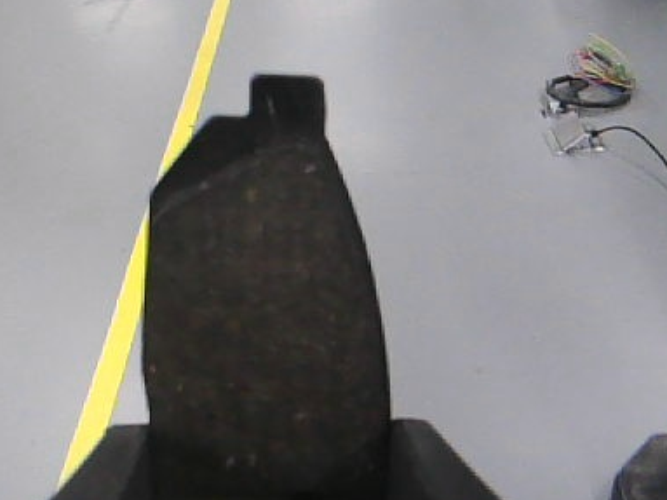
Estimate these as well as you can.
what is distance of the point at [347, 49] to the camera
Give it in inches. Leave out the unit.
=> 101.6
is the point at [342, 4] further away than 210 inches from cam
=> no
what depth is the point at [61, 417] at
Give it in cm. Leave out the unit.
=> 148.8
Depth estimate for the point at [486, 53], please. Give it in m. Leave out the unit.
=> 2.495
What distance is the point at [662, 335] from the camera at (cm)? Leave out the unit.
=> 158.3
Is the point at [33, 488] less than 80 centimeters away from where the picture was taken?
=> no
